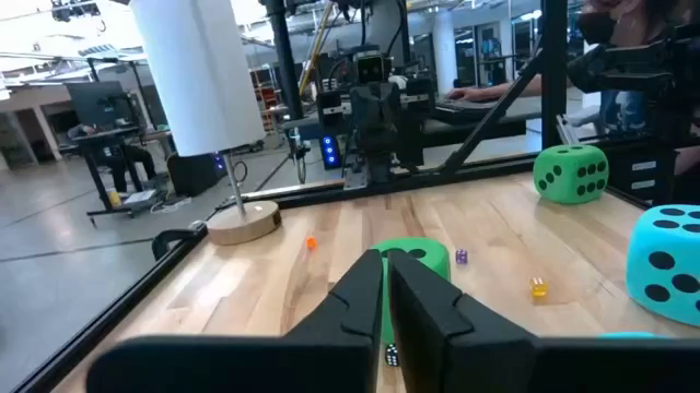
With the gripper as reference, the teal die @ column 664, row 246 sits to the right.
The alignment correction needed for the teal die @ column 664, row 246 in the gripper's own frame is 9.7 in to the right and 3.1 in down.
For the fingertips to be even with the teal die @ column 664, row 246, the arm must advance 6.4 in.
